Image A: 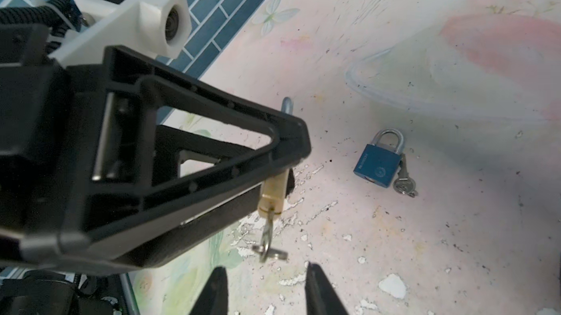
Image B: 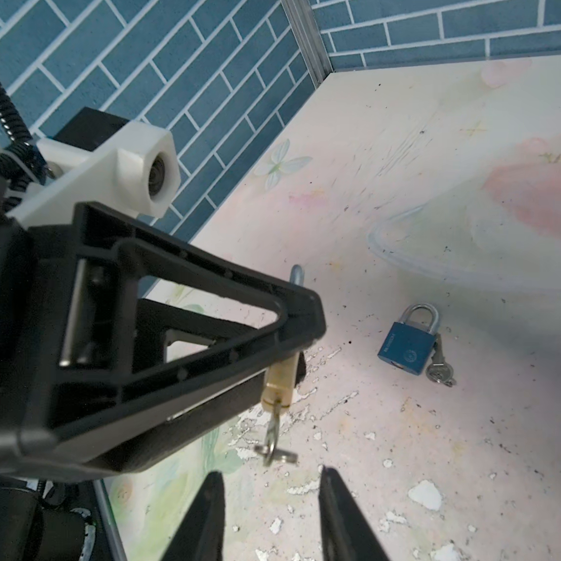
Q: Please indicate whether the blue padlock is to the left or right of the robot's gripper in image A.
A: Right
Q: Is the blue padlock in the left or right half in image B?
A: Right
